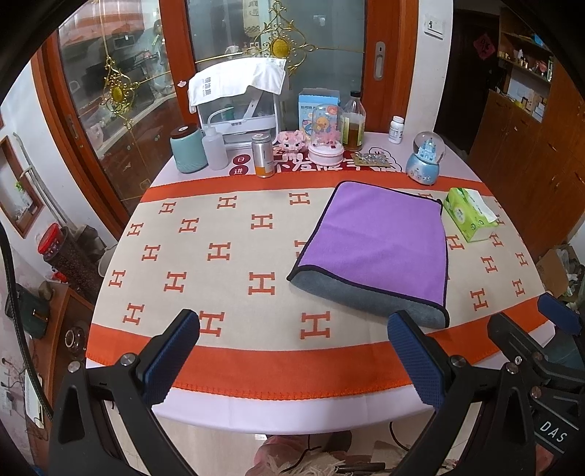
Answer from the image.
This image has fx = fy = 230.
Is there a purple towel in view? yes
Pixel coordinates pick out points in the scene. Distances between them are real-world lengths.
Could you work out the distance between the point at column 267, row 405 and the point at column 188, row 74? ~948 mm
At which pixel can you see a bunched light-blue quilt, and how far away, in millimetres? no bunched light-blue quilt in view
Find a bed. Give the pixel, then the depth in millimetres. not in the image
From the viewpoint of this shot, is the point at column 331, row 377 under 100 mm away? no
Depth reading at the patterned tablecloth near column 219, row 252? ~435 mm
